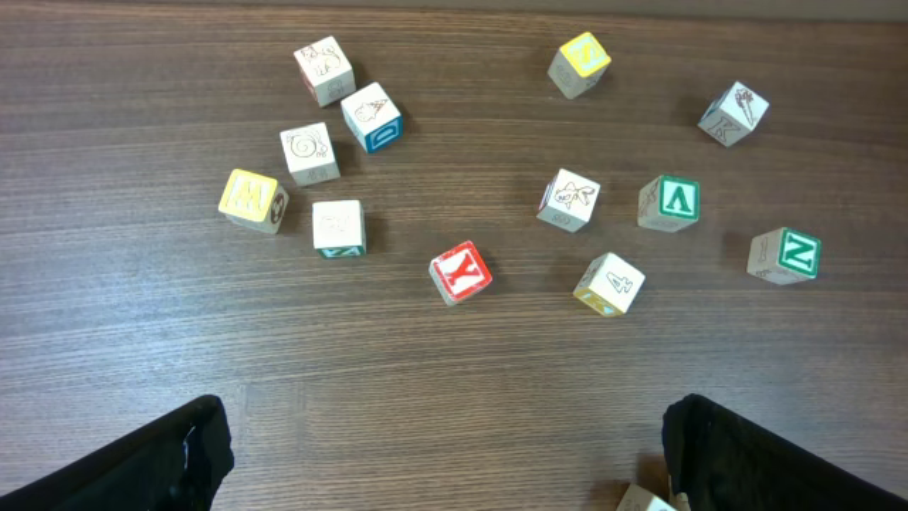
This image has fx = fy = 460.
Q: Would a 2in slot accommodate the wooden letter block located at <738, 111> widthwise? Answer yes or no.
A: yes
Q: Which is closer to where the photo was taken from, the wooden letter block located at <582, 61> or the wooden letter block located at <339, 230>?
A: the wooden letter block located at <339, 230>
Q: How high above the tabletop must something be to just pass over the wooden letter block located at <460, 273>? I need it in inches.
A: about 1.2in
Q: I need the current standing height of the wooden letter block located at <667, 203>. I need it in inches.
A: about 1.2in
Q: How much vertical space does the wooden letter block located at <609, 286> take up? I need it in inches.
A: about 1.2in
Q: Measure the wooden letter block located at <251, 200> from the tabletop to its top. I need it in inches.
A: about 1.2in
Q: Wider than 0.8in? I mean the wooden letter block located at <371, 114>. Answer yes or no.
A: yes
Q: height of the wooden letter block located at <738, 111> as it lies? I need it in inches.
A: about 1.2in
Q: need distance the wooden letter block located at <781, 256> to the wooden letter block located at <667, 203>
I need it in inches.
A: about 3.4in
